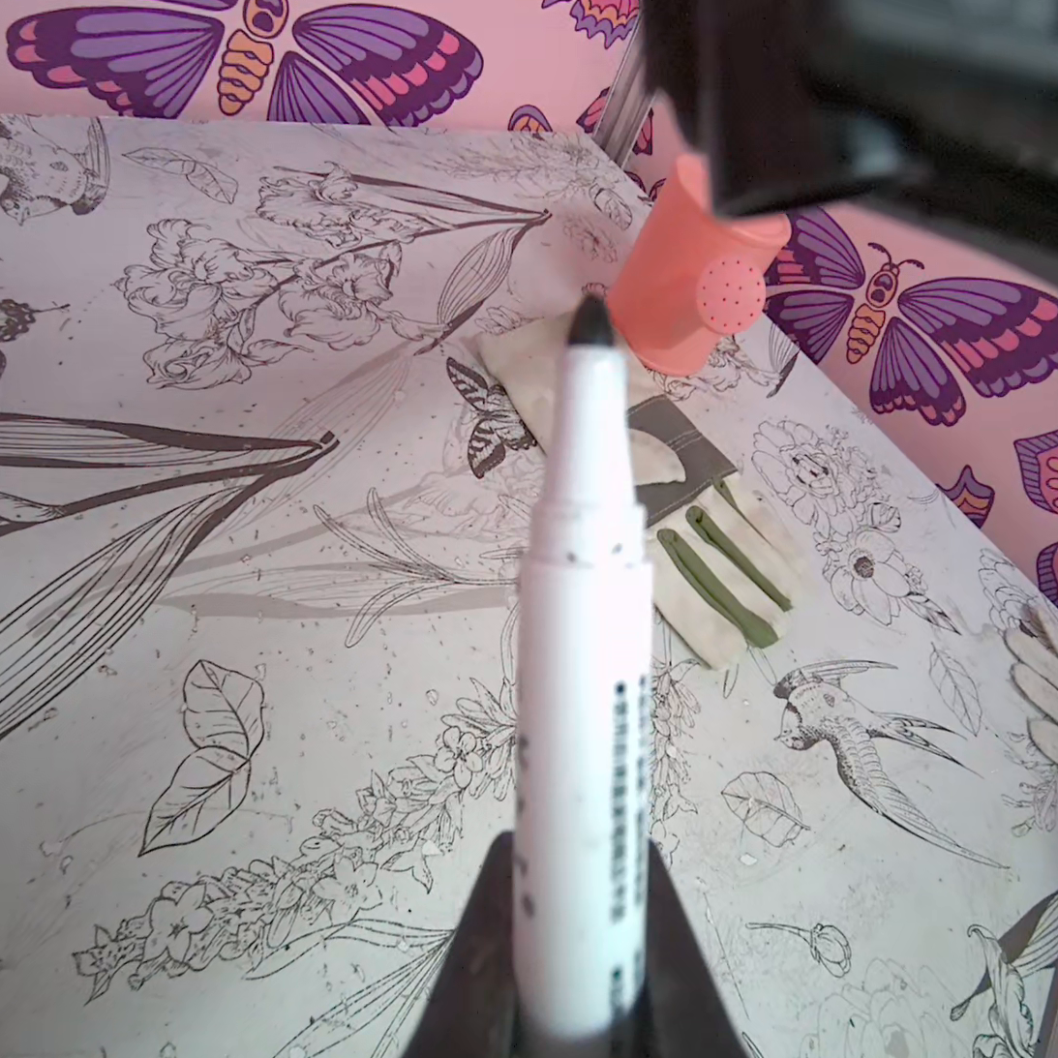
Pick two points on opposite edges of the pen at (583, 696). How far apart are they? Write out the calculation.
Physical size: about 1.2 cm
Edge pixels: (517, 695), (648, 698)
Size in pixels = sqrt((648 - 517)^2 + (698 - 695)^2) = 131 px
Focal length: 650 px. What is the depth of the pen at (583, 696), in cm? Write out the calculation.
Depth = focal length * physical size / size in pixels = 650 * 1.2 / 131 = 6.0 cm
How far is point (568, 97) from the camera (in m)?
0.677
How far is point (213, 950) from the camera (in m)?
0.213
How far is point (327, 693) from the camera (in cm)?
27.2
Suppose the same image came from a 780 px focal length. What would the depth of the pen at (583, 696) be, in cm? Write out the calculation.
Depth = focal length * physical size / size in pixels = 780 * 1.2 / 131 = 7.1 cm
